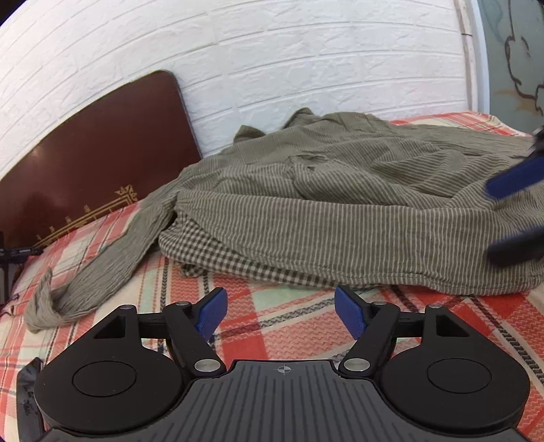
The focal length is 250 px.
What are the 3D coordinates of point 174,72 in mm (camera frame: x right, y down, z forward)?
(-202, -293, 376)

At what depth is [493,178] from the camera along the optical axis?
0.617 ft

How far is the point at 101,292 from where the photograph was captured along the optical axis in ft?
0.757

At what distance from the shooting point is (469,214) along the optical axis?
16.8 cm

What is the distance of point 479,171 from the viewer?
21.0 centimetres

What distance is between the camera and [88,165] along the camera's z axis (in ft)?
1.290

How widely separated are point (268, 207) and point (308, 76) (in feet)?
1.235

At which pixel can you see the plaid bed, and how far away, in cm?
(305, 319), 16.7 cm

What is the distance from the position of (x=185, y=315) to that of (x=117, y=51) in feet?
1.702

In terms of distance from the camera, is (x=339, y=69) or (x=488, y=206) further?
(x=339, y=69)

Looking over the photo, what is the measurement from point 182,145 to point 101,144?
6.80 inches

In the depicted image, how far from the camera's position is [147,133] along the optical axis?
0.406 metres

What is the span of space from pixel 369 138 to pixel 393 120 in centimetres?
19.9

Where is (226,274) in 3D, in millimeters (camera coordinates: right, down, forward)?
(-49, 40, 221)

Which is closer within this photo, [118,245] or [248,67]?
[118,245]

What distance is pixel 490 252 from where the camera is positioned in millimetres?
150

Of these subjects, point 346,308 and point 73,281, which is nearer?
point 346,308

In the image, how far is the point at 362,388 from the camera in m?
0.050
